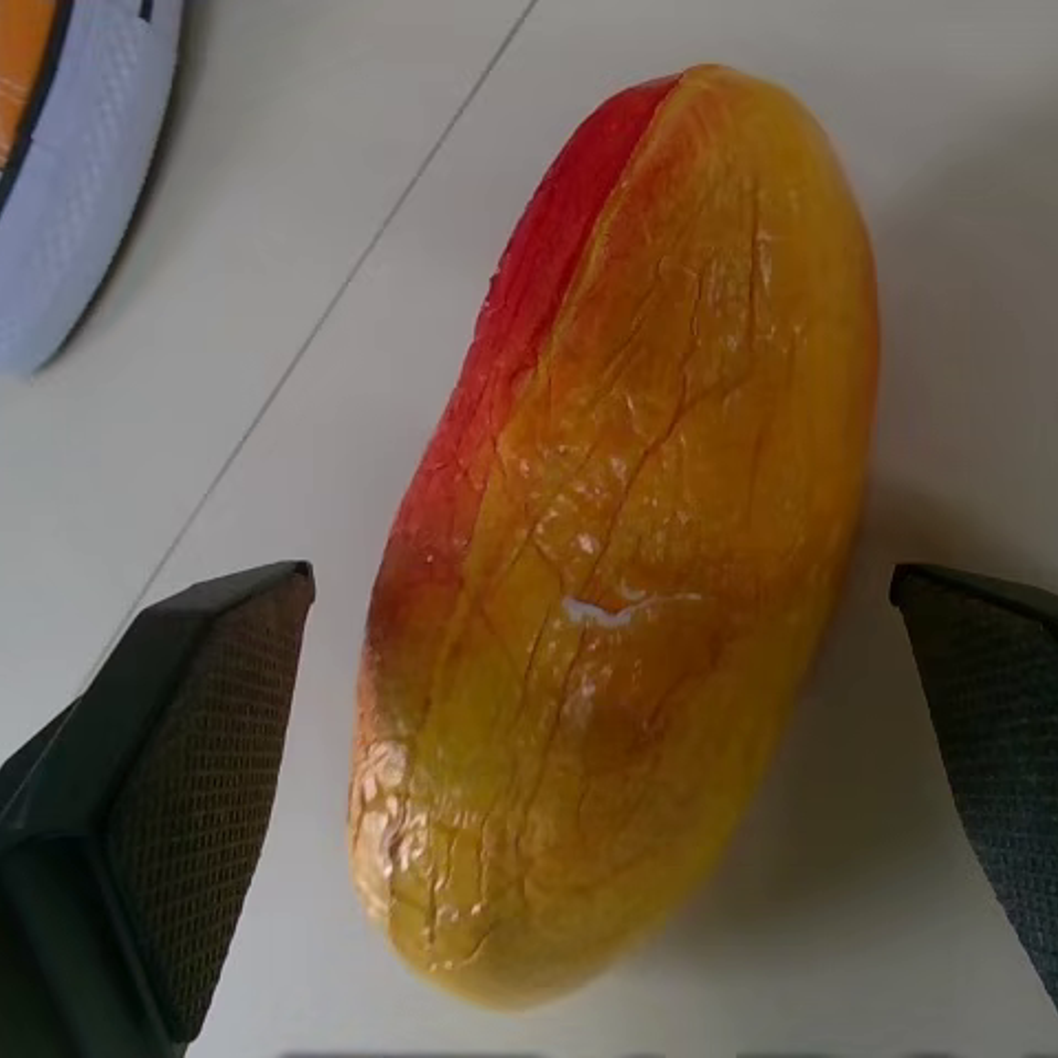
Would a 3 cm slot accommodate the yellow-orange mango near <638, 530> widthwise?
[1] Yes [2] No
2
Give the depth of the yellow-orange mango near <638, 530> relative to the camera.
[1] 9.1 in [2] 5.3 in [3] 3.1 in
3
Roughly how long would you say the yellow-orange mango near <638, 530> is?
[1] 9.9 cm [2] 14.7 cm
1
